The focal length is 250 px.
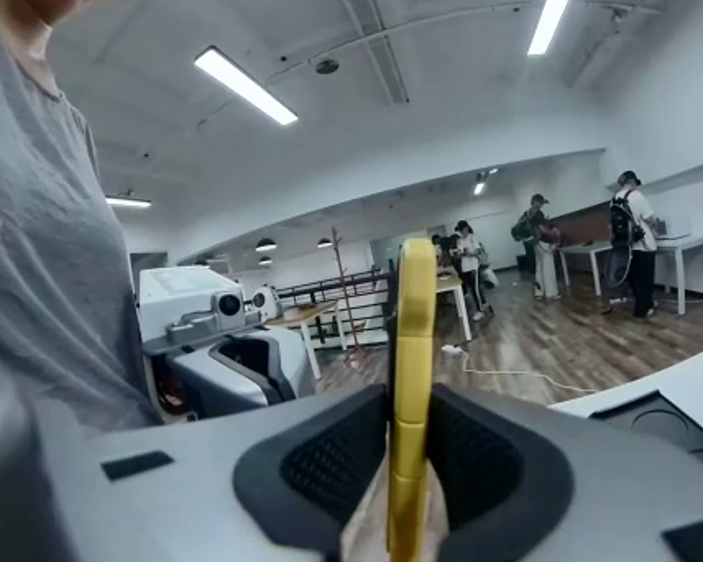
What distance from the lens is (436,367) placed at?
7.604 feet

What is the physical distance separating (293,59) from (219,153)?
2.401 metres

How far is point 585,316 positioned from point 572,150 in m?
2.143

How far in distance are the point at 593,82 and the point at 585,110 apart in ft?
1.535

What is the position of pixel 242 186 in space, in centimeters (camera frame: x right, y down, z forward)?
(-195.3, -160.4, 409.9)

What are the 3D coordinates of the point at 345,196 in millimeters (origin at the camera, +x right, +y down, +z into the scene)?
(-105, -1203, 3430)

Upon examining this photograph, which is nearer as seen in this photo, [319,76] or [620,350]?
[620,350]

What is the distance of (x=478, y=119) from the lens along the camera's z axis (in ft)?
8.336

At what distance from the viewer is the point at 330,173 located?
3.458 meters

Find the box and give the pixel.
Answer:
(679,426)

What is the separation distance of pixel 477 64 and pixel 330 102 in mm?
2024

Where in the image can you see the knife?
(413, 322)

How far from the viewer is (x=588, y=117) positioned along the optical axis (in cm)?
189.8

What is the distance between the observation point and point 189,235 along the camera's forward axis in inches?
187.48

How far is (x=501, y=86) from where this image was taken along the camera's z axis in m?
2.327

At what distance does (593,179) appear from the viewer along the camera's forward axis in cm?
253.5

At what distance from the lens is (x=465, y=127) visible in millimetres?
2629

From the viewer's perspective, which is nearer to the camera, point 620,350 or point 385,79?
point 620,350

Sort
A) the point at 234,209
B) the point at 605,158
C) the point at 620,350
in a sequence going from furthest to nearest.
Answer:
the point at 234,209 > the point at 605,158 > the point at 620,350
